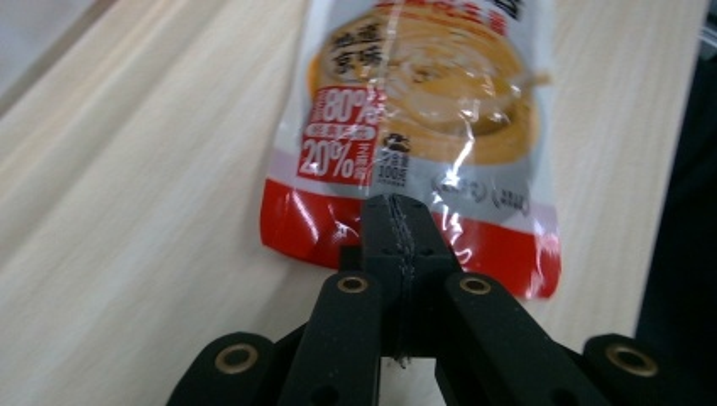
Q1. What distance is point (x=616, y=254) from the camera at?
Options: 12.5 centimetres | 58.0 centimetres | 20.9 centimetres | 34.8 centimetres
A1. 12.5 centimetres

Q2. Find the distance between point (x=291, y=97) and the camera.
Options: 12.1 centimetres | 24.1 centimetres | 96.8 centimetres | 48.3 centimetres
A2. 12.1 centimetres

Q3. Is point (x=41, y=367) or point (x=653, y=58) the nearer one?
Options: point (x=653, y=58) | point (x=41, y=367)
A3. point (x=41, y=367)

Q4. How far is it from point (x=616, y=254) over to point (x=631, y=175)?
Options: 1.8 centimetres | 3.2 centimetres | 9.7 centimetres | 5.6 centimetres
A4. 3.2 centimetres

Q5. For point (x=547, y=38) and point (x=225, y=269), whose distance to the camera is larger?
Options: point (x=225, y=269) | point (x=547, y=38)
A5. point (x=547, y=38)

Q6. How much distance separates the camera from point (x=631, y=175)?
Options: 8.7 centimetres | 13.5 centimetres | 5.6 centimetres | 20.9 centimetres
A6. 13.5 centimetres

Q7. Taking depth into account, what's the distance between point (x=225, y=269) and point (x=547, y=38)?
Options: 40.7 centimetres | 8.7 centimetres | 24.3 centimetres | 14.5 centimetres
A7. 14.5 centimetres

